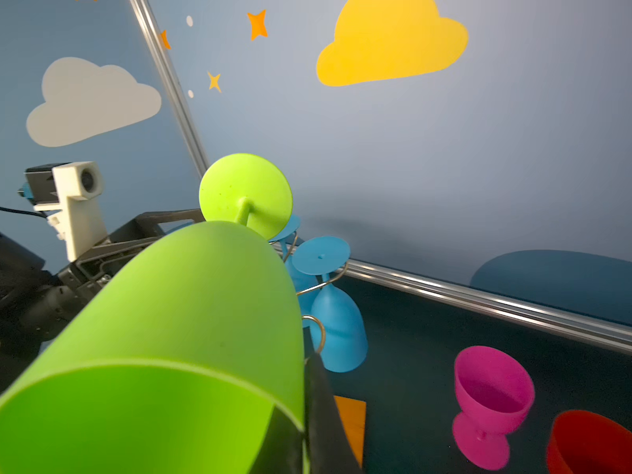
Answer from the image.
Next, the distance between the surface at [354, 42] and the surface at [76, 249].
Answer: Around 50.2 centimeters.
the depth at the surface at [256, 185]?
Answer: Around 17.9 centimeters.
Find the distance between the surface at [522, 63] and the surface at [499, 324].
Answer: Around 47.3 centimeters.
